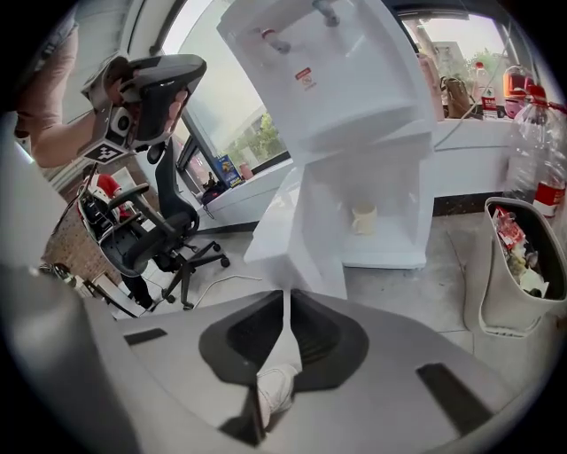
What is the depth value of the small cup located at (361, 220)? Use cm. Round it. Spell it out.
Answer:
forty-one centimetres
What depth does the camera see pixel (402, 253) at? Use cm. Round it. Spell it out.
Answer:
thirty-six centimetres
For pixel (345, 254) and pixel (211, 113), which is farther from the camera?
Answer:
pixel (211, 113)
